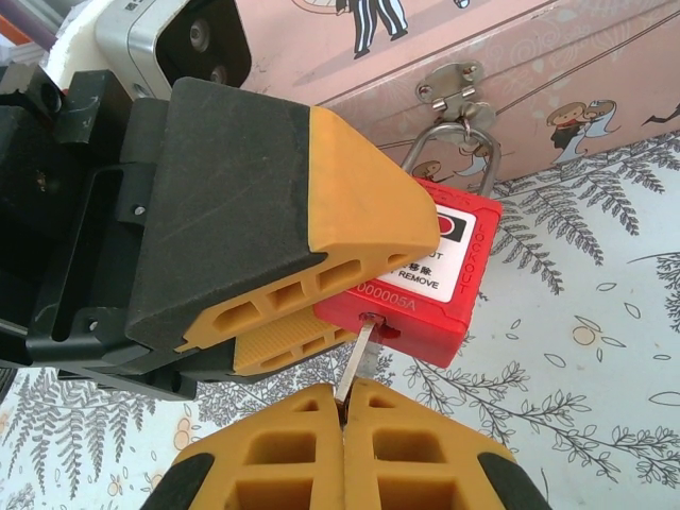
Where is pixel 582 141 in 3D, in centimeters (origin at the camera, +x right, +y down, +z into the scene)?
(10.3, -4.8, 17.7)

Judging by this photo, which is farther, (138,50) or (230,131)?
(138,50)

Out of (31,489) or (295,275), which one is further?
(31,489)

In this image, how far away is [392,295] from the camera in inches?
3.75

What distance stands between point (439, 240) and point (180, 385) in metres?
0.088

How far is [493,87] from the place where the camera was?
148 mm

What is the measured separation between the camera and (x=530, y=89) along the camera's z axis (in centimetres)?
15.0

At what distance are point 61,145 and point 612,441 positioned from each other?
184mm

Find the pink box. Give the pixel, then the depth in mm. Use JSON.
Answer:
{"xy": [510, 64], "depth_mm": 140}

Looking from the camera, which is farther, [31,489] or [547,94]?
[31,489]

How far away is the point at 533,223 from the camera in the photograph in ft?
0.613

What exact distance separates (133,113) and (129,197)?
0.078 feet

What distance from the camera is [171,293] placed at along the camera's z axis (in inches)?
2.83

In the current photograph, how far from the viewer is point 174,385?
0.124 meters

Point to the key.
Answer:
(354,359)

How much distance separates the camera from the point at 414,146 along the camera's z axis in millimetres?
159

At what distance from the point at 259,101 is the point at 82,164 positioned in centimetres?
4.2

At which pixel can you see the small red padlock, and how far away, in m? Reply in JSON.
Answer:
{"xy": [430, 278], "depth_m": 0.096}

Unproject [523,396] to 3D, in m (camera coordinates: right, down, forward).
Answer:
(0.071, 0.055, 0.161)

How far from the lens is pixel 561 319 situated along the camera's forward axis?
0.166m
